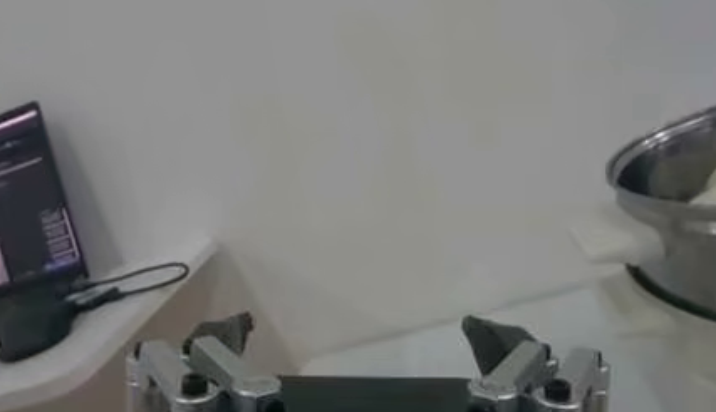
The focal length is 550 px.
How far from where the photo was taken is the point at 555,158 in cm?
67.8

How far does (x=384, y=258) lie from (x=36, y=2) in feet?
1.870

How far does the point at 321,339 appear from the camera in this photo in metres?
0.768

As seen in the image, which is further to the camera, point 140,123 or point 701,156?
point 140,123

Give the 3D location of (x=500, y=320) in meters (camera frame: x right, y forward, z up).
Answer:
(0.178, 0.701, -0.143)

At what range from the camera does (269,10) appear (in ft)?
2.204

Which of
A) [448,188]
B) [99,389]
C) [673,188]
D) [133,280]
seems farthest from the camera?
[99,389]

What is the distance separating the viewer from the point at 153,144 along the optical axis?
0.727 metres

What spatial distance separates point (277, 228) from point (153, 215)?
175 millimetres

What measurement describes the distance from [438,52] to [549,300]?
33.7cm

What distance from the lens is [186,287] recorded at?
0.770 meters

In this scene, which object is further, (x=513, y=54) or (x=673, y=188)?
(x=513, y=54)

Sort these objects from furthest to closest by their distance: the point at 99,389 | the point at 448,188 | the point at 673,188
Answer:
1. the point at 99,389
2. the point at 448,188
3. the point at 673,188

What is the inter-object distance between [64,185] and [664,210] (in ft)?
2.374

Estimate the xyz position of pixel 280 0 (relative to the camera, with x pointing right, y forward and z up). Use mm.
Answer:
(-95, 668, 252)

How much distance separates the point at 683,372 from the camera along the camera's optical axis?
1.300 ft

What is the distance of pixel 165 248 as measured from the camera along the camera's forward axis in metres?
0.758

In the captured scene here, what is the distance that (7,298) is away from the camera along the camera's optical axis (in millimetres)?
726

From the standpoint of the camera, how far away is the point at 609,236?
0.377 meters

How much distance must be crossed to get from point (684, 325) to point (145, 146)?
25.09 inches

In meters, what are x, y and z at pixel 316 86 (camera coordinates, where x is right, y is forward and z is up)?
(-0.053, 0.688, 0.150)

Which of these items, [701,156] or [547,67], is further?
[547,67]

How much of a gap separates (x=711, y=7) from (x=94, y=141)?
0.774 meters
